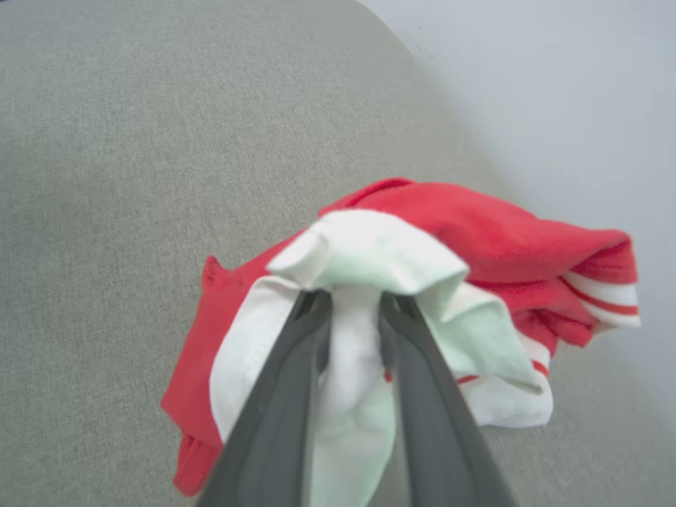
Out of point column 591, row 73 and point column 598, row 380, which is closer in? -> Point column 598, row 380
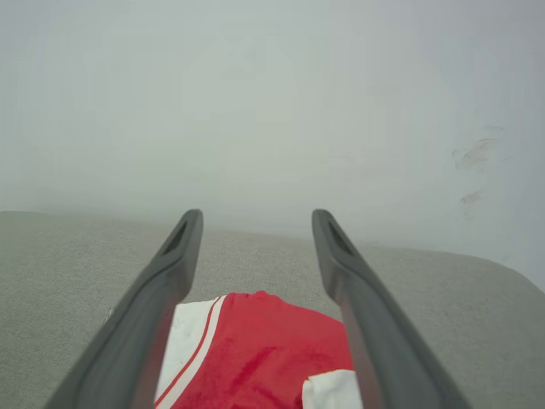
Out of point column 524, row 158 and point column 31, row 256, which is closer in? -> Point column 31, row 256
